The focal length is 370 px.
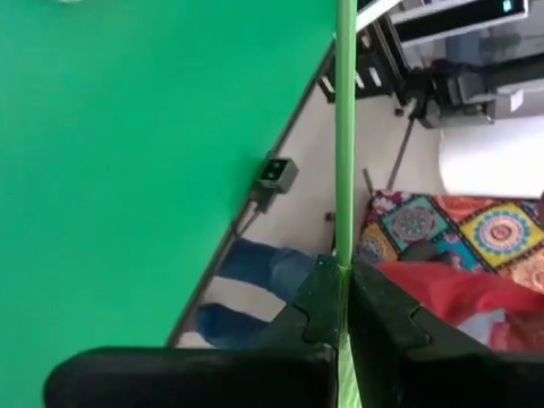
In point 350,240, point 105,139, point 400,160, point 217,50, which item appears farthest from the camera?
point 400,160

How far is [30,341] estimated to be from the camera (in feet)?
1.156

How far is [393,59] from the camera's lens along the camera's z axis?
81.9 cm

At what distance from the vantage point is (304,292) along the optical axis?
0.079m

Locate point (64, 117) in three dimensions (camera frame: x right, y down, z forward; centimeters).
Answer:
(-19.7, -8.2, 36.1)

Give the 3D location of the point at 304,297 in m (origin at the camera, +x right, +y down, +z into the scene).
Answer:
(0.007, 0.020, 0.076)

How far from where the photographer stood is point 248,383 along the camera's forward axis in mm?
35

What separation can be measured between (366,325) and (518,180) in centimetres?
251.2

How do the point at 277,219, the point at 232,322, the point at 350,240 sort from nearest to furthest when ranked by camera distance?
the point at 350,240 → the point at 232,322 → the point at 277,219

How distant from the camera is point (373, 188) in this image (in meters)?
2.087

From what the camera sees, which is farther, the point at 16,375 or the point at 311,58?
the point at 311,58

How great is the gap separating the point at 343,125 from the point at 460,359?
0.061 meters

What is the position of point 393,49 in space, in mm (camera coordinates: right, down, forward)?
(275, -349, 809)

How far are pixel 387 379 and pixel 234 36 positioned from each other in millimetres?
512

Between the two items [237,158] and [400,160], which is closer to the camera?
[237,158]

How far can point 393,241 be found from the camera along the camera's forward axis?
1.729m

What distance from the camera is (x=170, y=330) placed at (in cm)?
45.9

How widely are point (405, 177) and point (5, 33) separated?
2206mm

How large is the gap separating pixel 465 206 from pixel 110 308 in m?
1.586

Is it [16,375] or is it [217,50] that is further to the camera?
[217,50]

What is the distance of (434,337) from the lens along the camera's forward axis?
2.31 inches

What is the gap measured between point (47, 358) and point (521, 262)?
1494 millimetres

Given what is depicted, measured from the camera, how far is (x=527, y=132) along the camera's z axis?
208.1 cm
